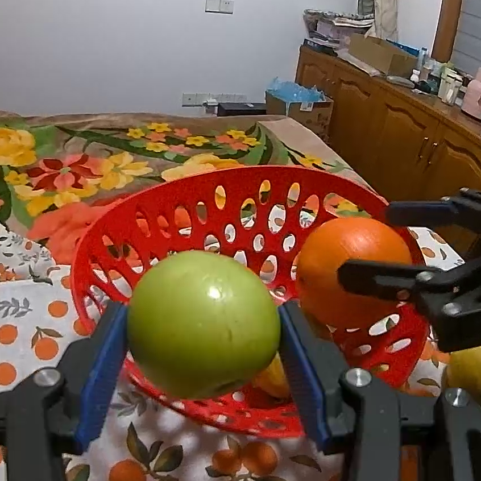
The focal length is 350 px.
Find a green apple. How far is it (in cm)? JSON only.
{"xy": [202, 317], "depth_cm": 9.5}
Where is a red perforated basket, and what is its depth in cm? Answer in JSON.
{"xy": [256, 217], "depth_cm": 32.3}
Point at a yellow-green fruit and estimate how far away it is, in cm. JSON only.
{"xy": [477, 371], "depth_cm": 19.7}
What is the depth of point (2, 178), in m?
0.89
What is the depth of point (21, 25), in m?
1.49
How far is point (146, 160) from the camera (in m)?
1.07
